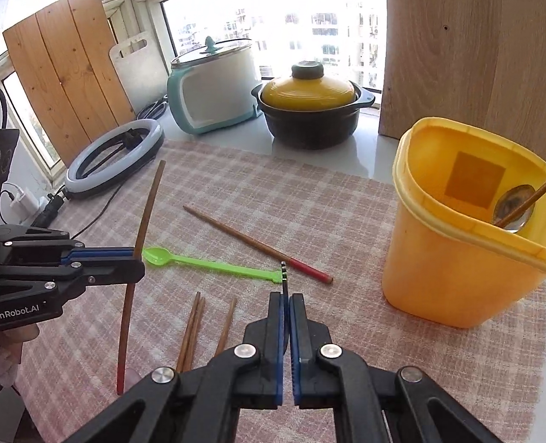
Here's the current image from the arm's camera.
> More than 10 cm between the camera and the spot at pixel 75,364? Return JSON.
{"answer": true}
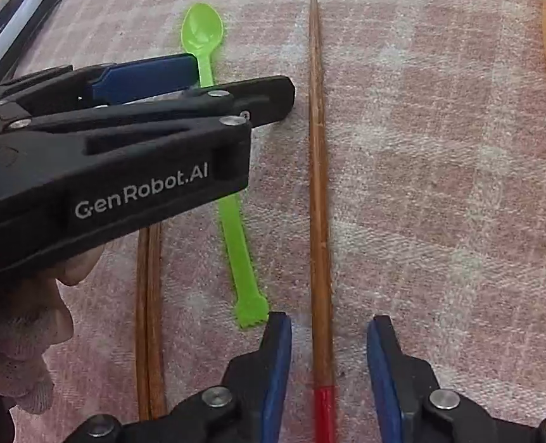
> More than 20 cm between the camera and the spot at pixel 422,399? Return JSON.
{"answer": false}
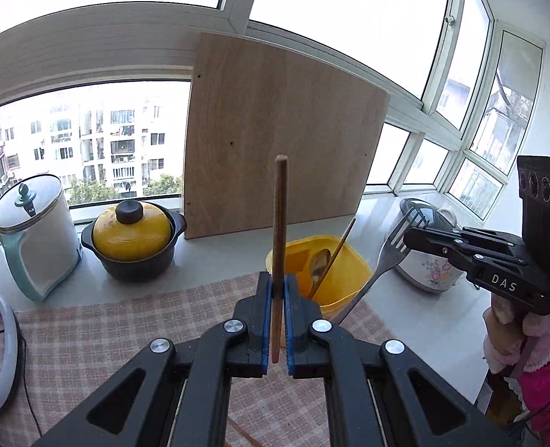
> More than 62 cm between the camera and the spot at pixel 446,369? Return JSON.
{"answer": false}
